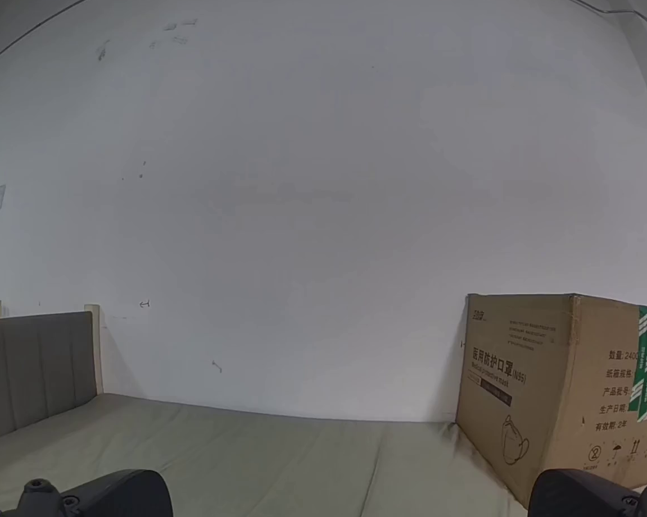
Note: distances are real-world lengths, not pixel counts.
The estimated distance from pixel (x=209, y=373) to pixel (x=460, y=234) is 109.0 cm.
Straight-line distance, pixel (x=225, y=92) to pixel (x=498, y=60): 124.8 cm.
Relative to the camera, pixel (x=498, y=60) sits at a depth of 121.6 cm.
The distance between the camera and pixel (x=226, y=356) comes out to 112.5 cm.
The distance between the camera and pixel (x=184, y=110) comes out to 127.7 cm.
Given pixel (x=225, y=92) and pixel (x=623, y=381), the farther one from the lens is pixel (x=225, y=92).
